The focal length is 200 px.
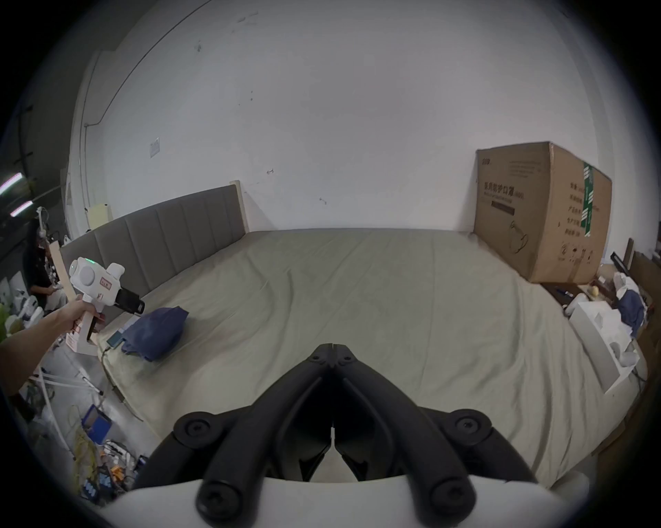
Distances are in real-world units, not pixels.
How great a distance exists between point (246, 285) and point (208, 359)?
0.310m

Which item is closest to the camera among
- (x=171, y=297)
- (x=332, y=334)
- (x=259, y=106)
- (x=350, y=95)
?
(x=332, y=334)

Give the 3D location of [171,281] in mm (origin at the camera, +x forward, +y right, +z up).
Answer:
(694, -712, -77)

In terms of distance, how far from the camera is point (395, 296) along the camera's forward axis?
498mm

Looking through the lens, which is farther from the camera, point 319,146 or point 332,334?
point 319,146

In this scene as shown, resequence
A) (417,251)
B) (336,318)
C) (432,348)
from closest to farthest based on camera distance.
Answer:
(432,348)
(336,318)
(417,251)

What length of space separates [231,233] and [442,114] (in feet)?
4.791

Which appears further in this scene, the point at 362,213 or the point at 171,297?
the point at 362,213

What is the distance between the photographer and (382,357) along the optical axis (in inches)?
12.95

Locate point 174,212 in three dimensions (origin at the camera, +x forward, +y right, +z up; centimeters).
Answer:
(73.3, -75.4, 24.9)

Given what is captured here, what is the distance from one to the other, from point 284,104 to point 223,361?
1322 millimetres

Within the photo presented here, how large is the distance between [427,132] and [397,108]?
21.1 cm

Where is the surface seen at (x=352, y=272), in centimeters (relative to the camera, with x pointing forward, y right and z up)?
(64.4, 7.4, -2.6)

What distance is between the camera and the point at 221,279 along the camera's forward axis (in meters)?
0.671

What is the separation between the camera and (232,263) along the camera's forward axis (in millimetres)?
811

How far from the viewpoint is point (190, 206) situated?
2.716 ft

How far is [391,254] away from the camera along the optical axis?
75.2cm

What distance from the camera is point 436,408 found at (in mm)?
217

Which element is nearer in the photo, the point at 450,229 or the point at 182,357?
the point at 182,357

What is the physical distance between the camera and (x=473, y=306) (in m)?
0.412

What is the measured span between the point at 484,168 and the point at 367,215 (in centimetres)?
74.0

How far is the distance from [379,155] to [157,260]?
48.86 inches

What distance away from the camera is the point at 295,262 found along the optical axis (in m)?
0.756
